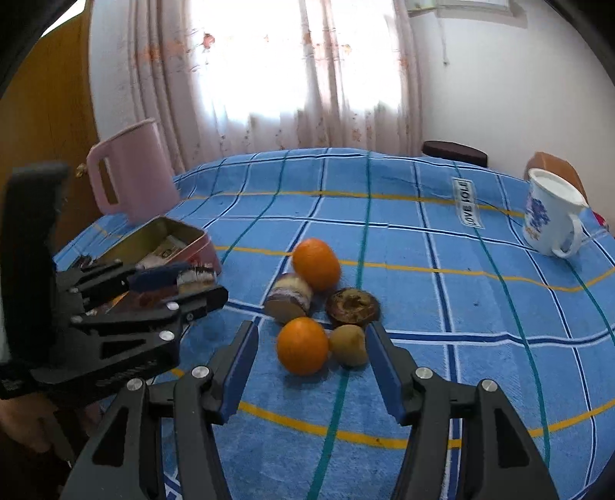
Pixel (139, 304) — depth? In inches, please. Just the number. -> 7.0
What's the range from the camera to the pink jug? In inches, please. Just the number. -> 13.8
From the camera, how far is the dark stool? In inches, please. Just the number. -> 57.2
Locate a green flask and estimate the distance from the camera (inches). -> Green flask not found.
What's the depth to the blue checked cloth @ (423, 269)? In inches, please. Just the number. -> 8.3
